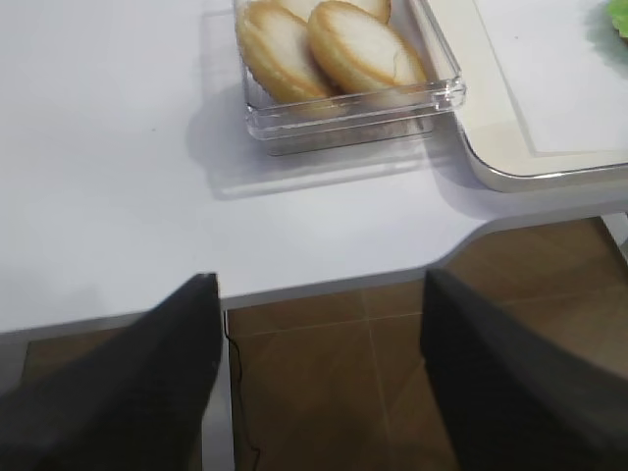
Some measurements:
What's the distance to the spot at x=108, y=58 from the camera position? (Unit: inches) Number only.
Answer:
15.4
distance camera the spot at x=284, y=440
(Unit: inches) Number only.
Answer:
37.9
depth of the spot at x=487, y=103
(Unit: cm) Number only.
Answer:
33.2
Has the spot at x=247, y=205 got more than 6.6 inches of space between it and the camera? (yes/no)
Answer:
Yes
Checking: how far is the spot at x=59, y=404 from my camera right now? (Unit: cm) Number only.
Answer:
6.2
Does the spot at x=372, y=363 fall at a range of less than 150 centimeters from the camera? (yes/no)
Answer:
Yes
